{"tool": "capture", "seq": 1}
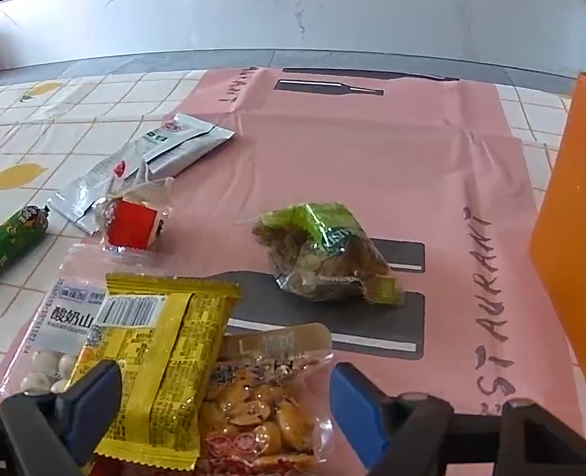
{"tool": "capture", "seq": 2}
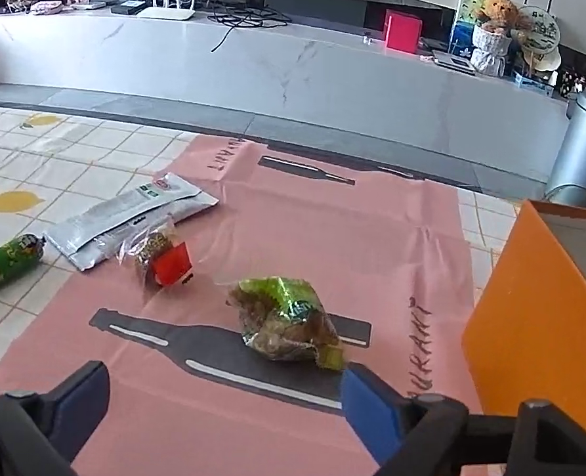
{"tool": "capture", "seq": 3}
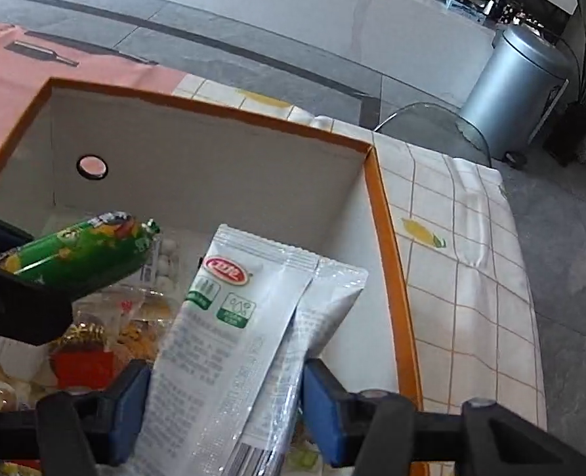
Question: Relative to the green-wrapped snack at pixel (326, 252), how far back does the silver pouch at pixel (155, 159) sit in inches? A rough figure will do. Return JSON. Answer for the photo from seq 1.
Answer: {"value_in": 4}

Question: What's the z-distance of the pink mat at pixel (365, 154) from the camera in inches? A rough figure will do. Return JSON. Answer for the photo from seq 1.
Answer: {"value_in": 14}

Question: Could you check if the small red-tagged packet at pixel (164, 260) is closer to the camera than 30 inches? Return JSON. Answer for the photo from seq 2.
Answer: {"value": true}

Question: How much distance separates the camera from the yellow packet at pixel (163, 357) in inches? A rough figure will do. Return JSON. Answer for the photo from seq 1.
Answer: {"value_in": 7}

